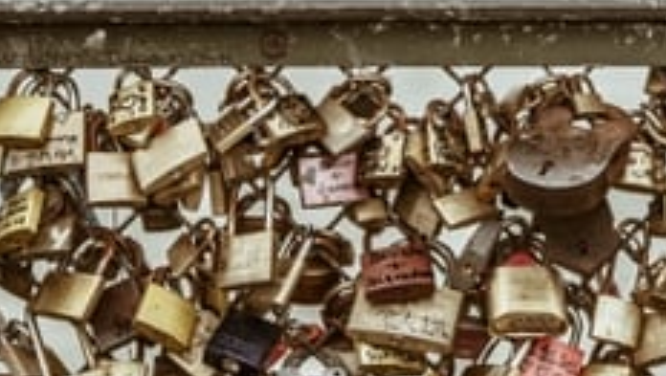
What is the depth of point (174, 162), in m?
2.27
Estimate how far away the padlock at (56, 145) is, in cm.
229.7
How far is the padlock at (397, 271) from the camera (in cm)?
232.0
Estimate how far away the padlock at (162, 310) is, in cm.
229.1
